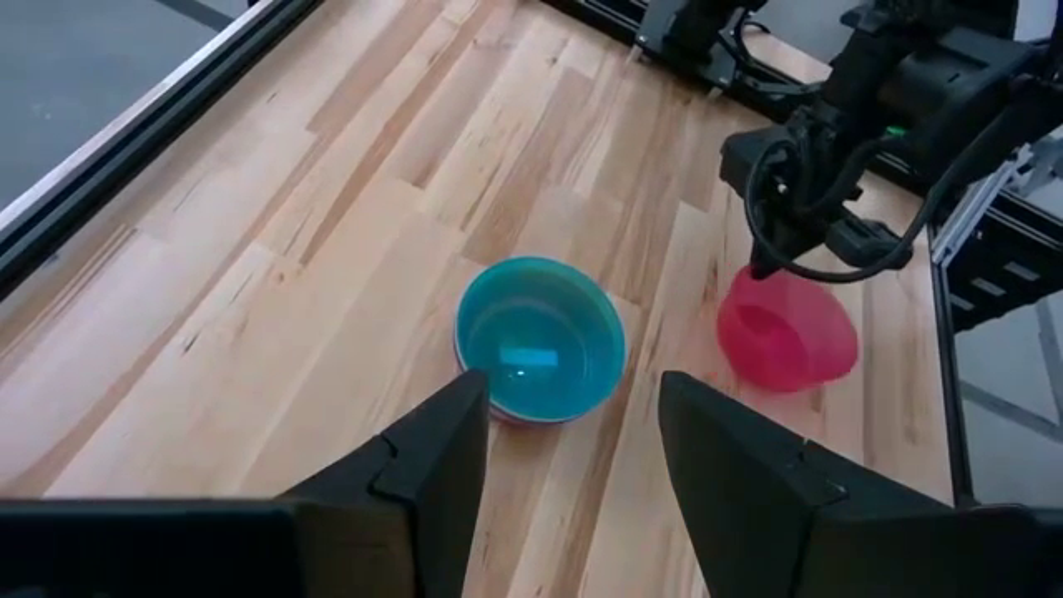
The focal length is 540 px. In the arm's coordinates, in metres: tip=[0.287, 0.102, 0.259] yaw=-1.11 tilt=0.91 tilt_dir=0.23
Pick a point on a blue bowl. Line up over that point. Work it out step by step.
Blue bowl: at (538, 339)
Spot straight below the gripper: (431, 545)
Gap right in the picture ≈ 0.067 m
Gap up in the picture ≈ 0.146 m
Picture right, in the arm's axes = (cos(yaw), sin(yaw)) = (cos(-1.11), sin(-1.11)) = (0.445, -0.896)
Picture up, in the arm's axes = (-sin(yaw), cos(yaw)) = (0.896, 0.445)
Move = gap right * picture right + gap up * picture up = 0.067 * (0.445, -0.896) + 0.146 * (0.896, 0.445) = (0.161, 0.005) m
New position = tip + move = (0.287, 0.102) + (0.161, 0.005) = (0.448, 0.107) m
Distance to move = sqrt(0.161^2 + 0.005^2) = 0.161 m
Lined up to begin with (within 0.02 m)? 0.161 >= 0.02, so no
